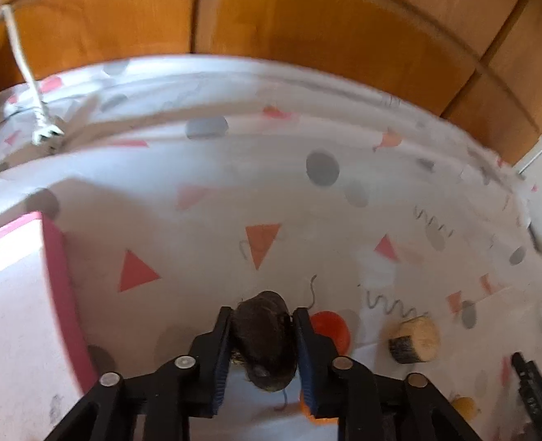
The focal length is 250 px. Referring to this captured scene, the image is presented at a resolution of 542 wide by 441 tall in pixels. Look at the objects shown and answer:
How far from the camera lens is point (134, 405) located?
56mm

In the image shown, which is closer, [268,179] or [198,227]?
[198,227]

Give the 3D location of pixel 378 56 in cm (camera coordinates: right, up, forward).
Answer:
(13.6, 21.1, 24.8)

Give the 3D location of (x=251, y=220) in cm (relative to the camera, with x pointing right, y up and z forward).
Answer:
(-1.3, 0.0, 16.8)

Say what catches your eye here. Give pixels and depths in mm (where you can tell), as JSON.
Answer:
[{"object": "pink-and-white container", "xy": [19, 311]}, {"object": "small yellow fruit", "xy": [465, 407]}, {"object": "patterned tablecloth", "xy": [191, 225], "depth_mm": 155}, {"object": "orange round fruit", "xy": [331, 327], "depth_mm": 124}]

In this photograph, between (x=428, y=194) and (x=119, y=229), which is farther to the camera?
(x=428, y=194)

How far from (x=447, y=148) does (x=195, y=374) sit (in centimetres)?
42.3

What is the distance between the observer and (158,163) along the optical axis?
0.16 metres

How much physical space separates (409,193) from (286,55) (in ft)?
0.67

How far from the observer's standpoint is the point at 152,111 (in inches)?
7.76

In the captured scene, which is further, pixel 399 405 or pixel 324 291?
pixel 324 291

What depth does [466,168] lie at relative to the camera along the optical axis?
0.25 m

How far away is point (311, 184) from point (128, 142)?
0.458 ft

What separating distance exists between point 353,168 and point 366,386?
0.604ft

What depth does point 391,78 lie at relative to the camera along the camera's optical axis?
27.7 centimetres

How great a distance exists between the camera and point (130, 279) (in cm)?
12.6

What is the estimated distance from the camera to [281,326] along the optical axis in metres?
0.10

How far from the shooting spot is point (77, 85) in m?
0.19
